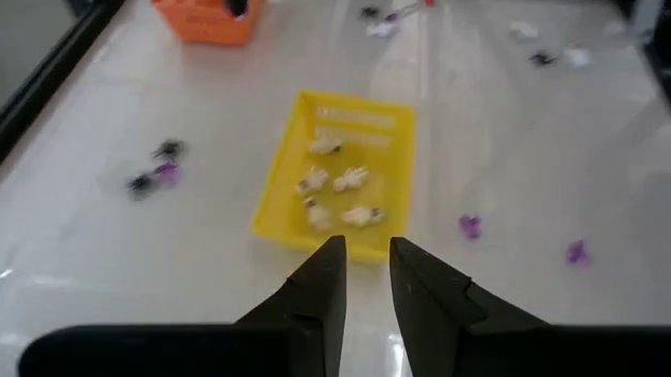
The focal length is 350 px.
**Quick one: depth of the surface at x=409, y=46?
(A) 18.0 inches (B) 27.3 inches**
A

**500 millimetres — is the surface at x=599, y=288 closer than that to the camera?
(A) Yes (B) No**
A

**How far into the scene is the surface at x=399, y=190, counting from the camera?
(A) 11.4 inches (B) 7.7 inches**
A

